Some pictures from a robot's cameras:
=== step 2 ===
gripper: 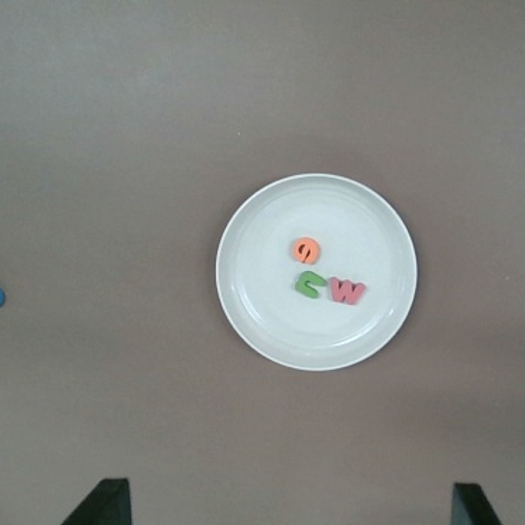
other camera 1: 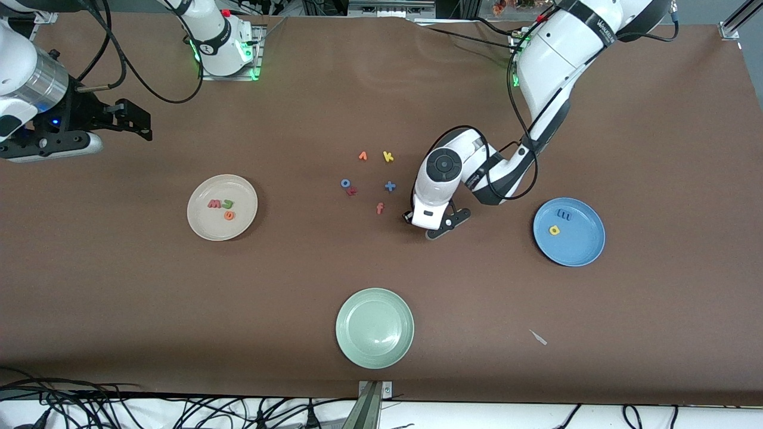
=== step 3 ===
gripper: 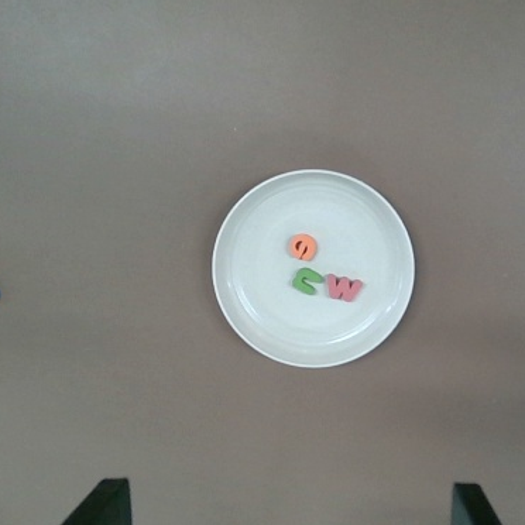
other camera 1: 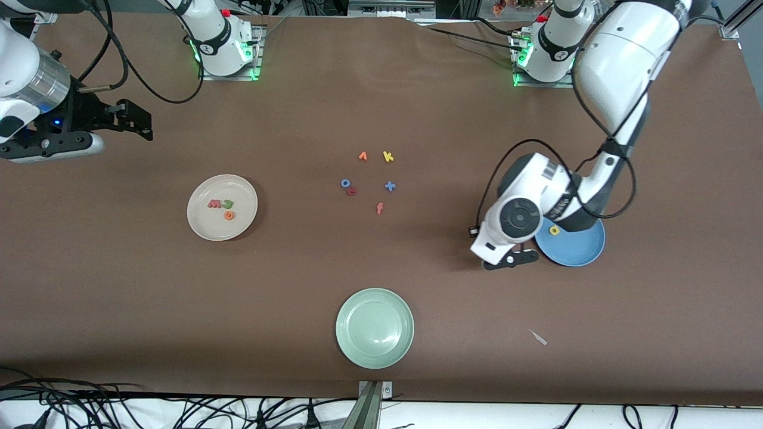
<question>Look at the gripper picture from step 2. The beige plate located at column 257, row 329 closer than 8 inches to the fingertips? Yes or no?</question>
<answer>no</answer>
